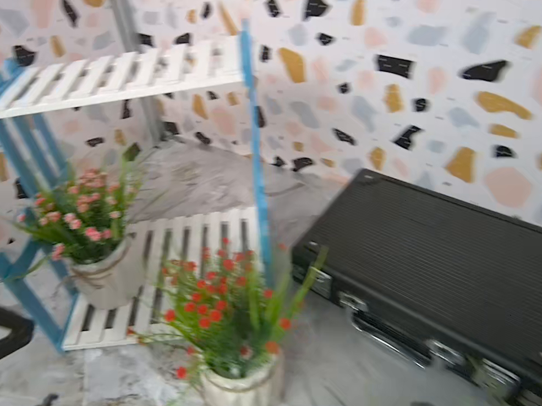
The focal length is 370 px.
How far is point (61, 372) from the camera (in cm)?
47.7
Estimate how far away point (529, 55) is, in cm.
42.4
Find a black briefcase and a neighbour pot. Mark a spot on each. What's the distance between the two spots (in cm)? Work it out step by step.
Black briefcase: pixel (459, 283), depth: about 41.6 cm
Neighbour pot: pixel (107, 280), depth: about 48.0 cm
Offset across the image: about 41.8 cm
Depth offset = 48.0 - 41.6 = 6.4 cm
Total distance = sqrt(offset across the image^2 + depth offset^2) = sqrt(41.8^2 + 6.4^2) = 42.3 cm
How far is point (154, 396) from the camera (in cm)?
43.7
